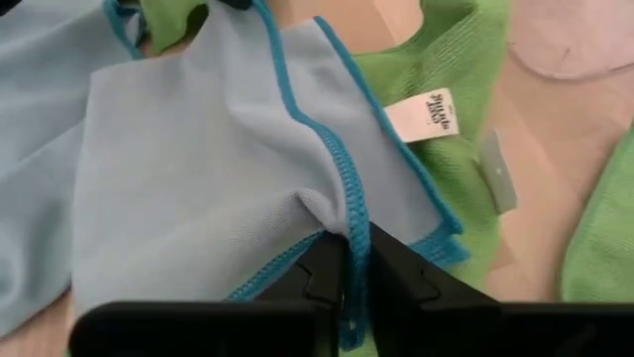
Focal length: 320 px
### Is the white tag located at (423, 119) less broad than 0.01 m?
no

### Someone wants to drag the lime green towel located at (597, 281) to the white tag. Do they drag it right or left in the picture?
left

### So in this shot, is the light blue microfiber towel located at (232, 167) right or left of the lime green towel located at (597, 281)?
left

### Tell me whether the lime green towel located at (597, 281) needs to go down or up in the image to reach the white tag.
up

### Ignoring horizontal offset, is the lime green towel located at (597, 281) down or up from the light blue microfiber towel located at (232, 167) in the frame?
down

